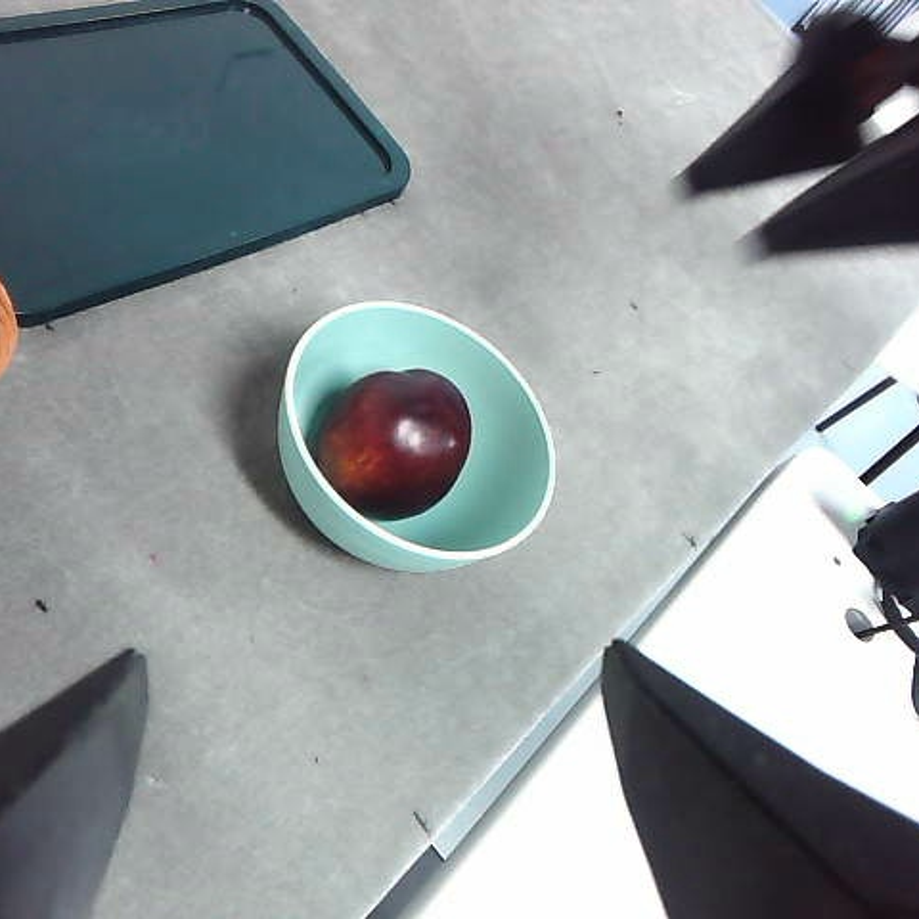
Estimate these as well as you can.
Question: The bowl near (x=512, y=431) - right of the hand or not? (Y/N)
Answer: Y

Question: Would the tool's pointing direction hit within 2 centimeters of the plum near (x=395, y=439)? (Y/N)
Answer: N

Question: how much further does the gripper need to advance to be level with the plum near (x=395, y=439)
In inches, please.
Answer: Around 8.7 inches forward.

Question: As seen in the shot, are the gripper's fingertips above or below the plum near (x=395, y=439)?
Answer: The gripper's fingertips appear below the plum near (x=395, y=439) in the shot.

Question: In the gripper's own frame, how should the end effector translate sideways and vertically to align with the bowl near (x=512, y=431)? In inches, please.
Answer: It's 2.3 inches right and 2.1 inches down.

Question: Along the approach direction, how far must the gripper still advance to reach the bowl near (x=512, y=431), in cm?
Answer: That'd be 26.3 centimeters.

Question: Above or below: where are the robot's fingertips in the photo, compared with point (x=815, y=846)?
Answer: In the photo, the robot's fingertips are above point (x=815, y=846).

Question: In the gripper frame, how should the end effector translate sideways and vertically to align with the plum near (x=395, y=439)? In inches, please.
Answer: It's 0.2 inches right and 1.6 inches down in the gripper's frame.

